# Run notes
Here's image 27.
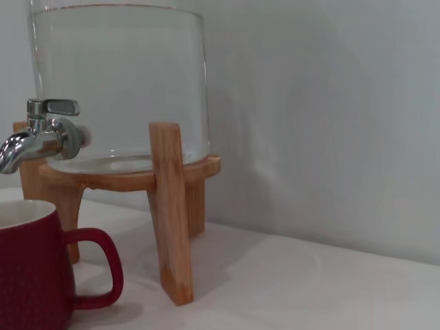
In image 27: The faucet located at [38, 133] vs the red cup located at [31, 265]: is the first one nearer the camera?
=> no
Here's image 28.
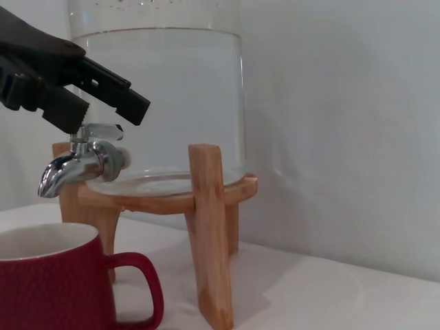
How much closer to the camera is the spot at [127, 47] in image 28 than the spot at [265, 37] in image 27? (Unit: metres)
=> 0.129 m
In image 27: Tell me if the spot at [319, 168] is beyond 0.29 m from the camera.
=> yes
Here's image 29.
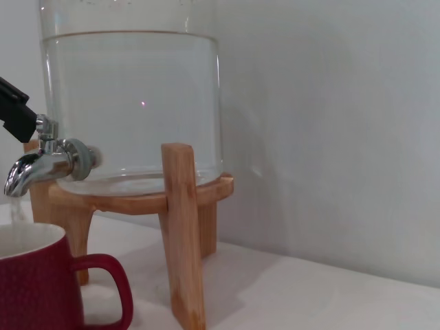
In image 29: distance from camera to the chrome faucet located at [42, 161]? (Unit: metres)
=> 0.309 m
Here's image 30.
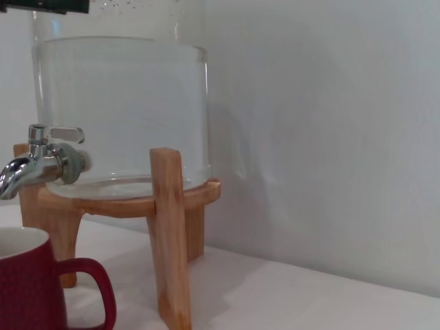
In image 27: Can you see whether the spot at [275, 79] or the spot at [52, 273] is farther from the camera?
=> the spot at [275, 79]
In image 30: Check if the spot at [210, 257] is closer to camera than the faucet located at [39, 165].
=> no
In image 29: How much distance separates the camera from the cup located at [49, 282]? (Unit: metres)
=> 0.265 m
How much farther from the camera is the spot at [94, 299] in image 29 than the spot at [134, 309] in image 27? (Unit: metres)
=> 0.055 m
